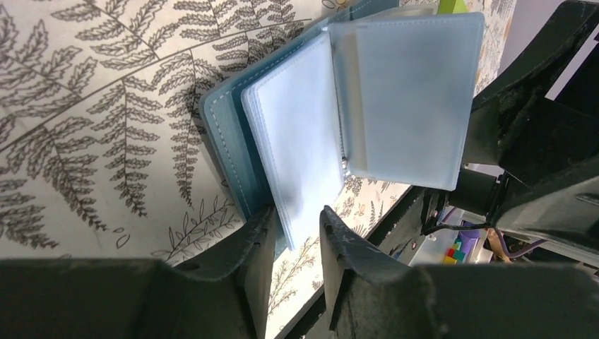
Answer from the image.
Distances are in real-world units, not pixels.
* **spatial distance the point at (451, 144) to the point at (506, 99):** 0.052 meters
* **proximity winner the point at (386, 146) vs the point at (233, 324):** The point at (233, 324)
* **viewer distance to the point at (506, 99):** 0.173 meters
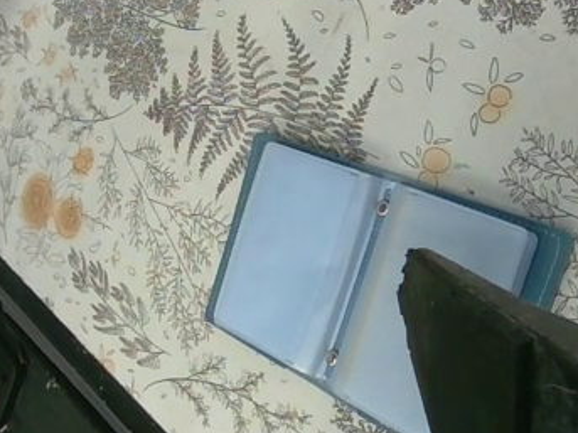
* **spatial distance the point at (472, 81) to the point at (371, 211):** 0.069 meters
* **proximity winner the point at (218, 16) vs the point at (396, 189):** The point at (396, 189)
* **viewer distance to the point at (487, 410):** 0.113 meters
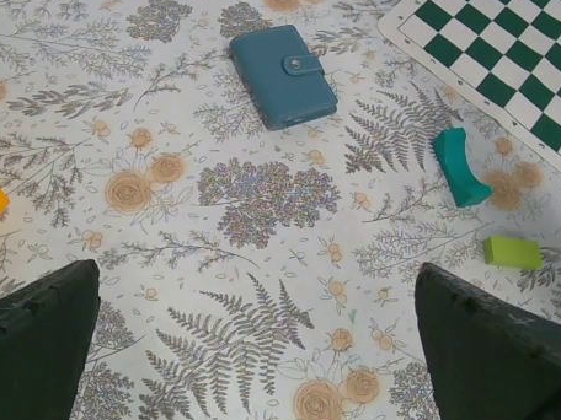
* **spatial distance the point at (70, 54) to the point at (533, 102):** 0.497 meters
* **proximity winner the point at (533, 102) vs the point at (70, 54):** The point at (70, 54)
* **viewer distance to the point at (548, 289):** 0.507 meters
